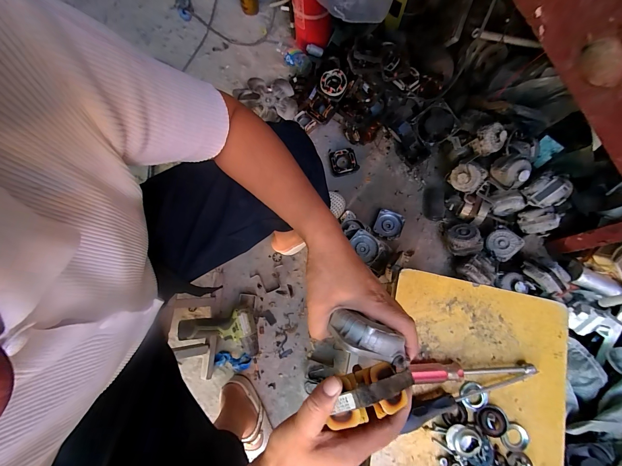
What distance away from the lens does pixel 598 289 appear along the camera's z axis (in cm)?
67.3

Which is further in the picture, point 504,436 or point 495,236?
point 495,236

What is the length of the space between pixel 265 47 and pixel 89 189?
1.012m

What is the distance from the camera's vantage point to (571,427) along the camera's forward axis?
0.636m

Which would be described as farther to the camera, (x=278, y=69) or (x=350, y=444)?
(x=278, y=69)

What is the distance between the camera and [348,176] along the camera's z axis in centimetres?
88.4

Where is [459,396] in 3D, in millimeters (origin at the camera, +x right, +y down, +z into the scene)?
(188, 208, 351)

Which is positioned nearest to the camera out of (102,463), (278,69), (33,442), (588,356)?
(33,442)

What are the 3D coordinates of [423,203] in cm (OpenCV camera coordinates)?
(35.4, -9.3, 87.3)

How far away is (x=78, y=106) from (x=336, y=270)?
0.228m

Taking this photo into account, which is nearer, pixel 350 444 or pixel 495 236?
pixel 350 444

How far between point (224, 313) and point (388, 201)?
602mm

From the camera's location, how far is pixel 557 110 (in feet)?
2.532

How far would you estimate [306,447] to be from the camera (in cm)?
23.6

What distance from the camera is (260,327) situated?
0.795 metres

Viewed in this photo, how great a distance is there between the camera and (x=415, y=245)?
0.842 meters

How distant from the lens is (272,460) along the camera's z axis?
25.0 centimetres

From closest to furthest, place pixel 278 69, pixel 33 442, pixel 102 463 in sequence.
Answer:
pixel 33 442
pixel 102 463
pixel 278 69

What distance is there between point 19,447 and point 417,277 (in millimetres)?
411

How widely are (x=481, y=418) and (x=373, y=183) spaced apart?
676 mm

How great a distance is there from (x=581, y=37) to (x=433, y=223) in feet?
1.926

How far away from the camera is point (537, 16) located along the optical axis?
349 mm

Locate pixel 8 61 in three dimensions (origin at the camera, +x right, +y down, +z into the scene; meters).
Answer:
(-0.148, -0.084, 0.136)
